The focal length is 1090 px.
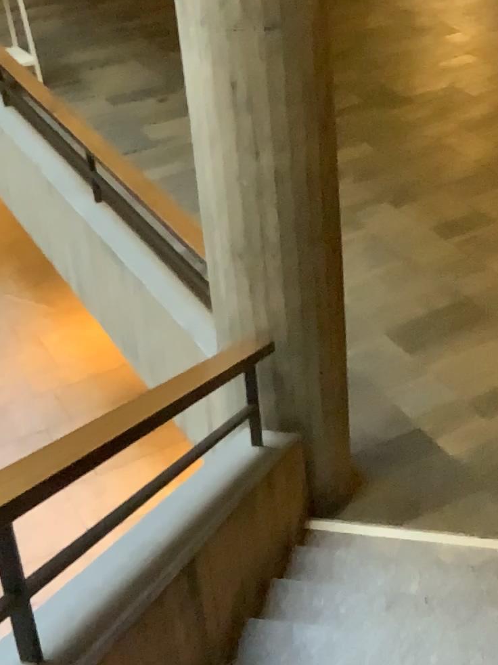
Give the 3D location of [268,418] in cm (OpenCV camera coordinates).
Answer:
(8, 34, 432)

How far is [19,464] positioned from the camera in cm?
217

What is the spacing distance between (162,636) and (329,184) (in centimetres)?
187

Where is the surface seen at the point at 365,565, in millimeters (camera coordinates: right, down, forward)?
(431, 859, 4061)

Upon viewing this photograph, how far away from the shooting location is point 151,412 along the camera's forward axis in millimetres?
2782

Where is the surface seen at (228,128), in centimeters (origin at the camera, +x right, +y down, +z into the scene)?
(-7, -71, 374)

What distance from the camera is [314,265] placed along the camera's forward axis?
412 centimetres

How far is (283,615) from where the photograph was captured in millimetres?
3611

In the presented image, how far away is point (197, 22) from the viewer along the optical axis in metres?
3.60

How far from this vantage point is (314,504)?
4595 mm

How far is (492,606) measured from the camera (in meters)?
3.67

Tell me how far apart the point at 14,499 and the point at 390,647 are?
166cm

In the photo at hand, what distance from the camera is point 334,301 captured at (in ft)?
14.0

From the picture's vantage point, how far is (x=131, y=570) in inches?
109
